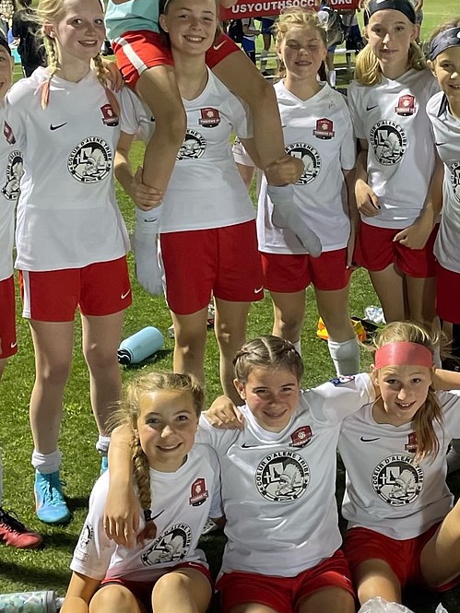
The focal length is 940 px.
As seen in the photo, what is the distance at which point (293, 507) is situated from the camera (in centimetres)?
309

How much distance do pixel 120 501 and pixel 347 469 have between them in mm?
813

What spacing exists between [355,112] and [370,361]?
174cm

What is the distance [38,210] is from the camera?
12.5 feet

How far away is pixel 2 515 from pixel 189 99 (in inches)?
75.2

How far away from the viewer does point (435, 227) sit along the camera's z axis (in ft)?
13.9

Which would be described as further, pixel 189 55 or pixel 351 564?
pixel 189 55

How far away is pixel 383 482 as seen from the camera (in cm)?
319

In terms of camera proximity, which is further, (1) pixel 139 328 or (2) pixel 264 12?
(2) pixel 264 12

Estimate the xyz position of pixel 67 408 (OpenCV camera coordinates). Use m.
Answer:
(-0.88, 0.56, 5.30)

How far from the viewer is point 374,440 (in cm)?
318

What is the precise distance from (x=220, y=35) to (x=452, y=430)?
77.8 inches

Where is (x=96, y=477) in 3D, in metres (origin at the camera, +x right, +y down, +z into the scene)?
(-0.62, 0.80, 4.50)

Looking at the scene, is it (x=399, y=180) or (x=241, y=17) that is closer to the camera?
(x=399, y=180)

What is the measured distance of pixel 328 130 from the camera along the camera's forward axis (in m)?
4.29

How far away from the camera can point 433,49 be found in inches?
155

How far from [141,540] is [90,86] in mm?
1822

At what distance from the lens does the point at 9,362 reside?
6138 mm

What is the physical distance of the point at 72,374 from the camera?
5881 mm

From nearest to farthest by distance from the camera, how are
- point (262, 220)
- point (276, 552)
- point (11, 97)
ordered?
point (276, 552) < point (11, 97) < point (262, 220)

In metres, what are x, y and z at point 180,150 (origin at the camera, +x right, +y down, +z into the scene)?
(-0.20, -0.65, 3.98)

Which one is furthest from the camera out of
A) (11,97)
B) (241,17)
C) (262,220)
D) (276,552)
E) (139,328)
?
(241,17)

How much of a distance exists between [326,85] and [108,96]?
1.16 m
